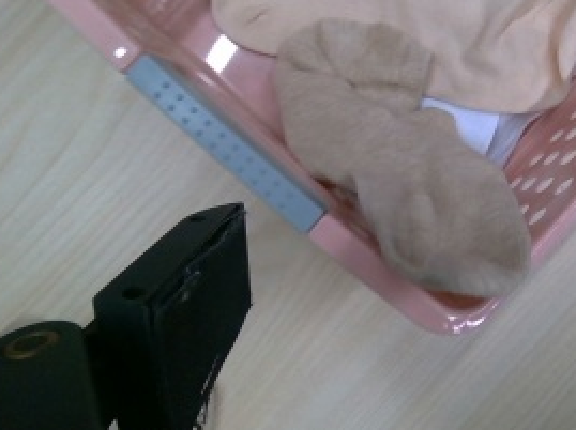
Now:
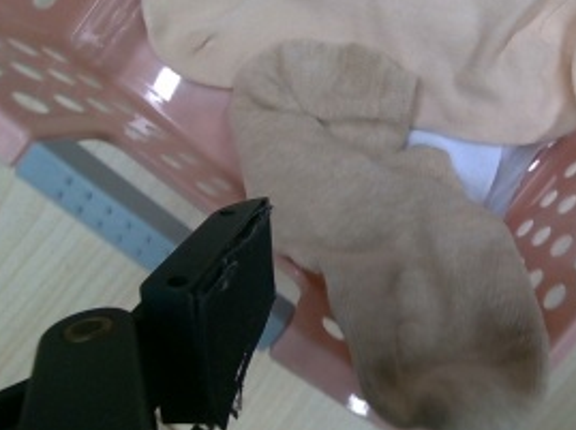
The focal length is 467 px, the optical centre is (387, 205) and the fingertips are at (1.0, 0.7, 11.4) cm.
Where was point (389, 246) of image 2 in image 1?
[403, 181]
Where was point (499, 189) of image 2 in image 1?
[495, 151]
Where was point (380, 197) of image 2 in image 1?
[397, 143]
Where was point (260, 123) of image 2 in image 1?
[300, 80]
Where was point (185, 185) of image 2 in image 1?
[240, 120]
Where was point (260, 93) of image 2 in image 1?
[301, 58]
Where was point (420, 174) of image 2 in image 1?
[431, 127]
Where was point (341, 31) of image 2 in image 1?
[371, 13]
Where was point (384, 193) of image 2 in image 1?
[401, 139]
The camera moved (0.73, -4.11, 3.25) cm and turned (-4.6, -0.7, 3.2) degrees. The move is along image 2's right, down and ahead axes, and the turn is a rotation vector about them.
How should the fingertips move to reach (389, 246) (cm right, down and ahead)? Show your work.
In image 1: (403, 181)
Lens distortion: small
With the camera's turn undone = (403, 181) rotated by (4.6, 0.7, -3.2) degrees = (406, 142)
Shift in y = 142 - 246 = -104 px
Pixels from centre = 142 - 205 = -63 px
Depth = (focal length × move down - pixels from centre × move ahead) / shift = (467 × (-4.11) - (-63) × 3.25) / (-104) = (-1919.37 - (-204.75)) / (-104) = -1714.62 / (-104) = 16.5 cm
Right of the camera = (x - centre x) × depth / focal length = (389 - 387) × 16.5 / 467 = 0.1 cm
Down from the camera = (y - centre y) × depth / focal length = (246 - 205) × 16.5 / 467 = 1.4 cm
From the fingertips = (right, down, depth) - fingertips = (0.1, 1.4, 16.5) - (1.0, 0.7, 11.4) = (-0.9, 0.7, 5.1) cm
Between the fingers? no
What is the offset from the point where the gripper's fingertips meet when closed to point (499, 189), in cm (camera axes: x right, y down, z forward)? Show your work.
In image 1: (495, 151)
Lens distortion: small
With the camera's turn undone = (495, 151) rotated by (4.6, 0.7, -3.2) degrees = (498, 106)
Shift in y = 106 - 189 = -83 px
Pixels from centre = 106 - 205 = -99 px
Depth = (focal length × move down - pixels from centre × move ahead) / shift = (467 × (-4.11) - (-99) × 3.25) / (-83) = (-1919.37 - (-321.75)) / (-83) = -1597.62 / (-83) = 19.2 cm
Right of the camera = (x - centre x) × depth / focal length = (499 - 387) × 19.2 / 467 = 4.6 cm
Down from the camera = (y - centre y) × depth / focal length = (189 - 205) × 19.2 / 467 = -0.7 cm
From the fingertips = (right, down, depth) - fingertips = (4.6, -0.7, 19.2) - (1.0, 0.7, 11.4) = (3.6, -1.4, 7.8) cm
Between the fingers? no
